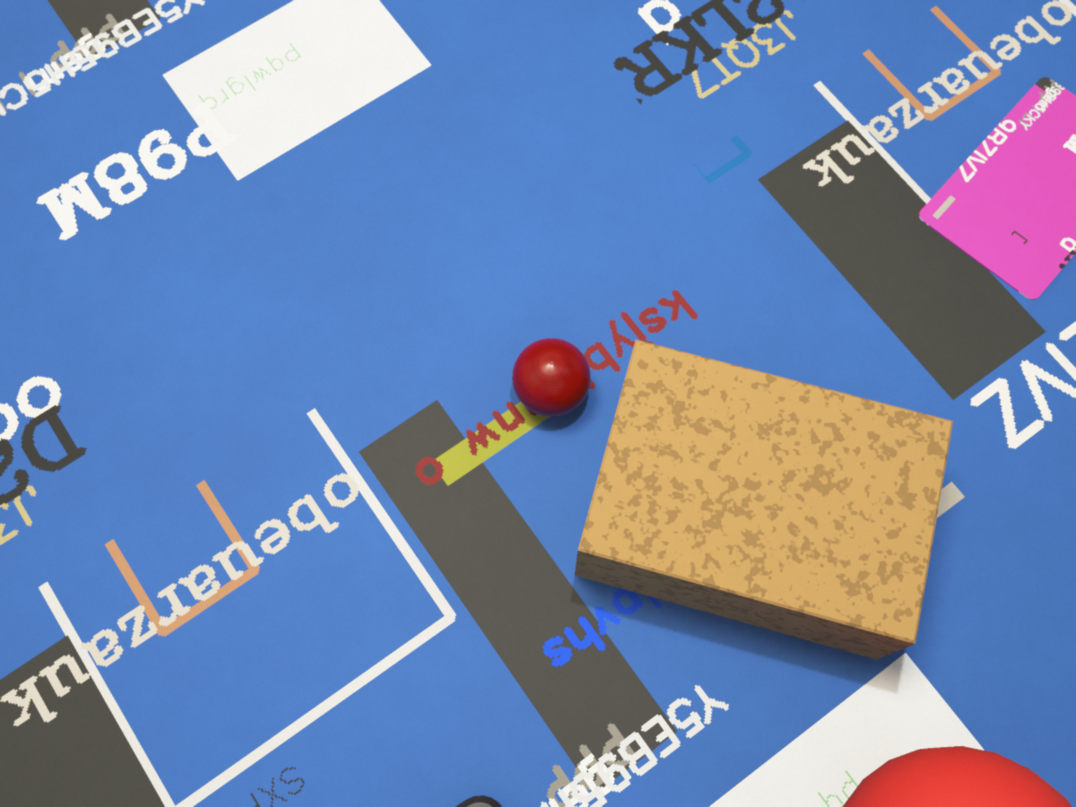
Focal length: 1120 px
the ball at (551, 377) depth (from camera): 15.0 in
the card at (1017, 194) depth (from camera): 17.1 in
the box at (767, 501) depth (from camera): 13.8 in
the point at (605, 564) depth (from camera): 14.0 in
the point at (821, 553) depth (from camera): 13.6 in
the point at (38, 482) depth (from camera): 15.7 in
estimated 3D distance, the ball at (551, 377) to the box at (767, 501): 3.3 in
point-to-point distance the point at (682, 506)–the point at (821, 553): 1.8 in
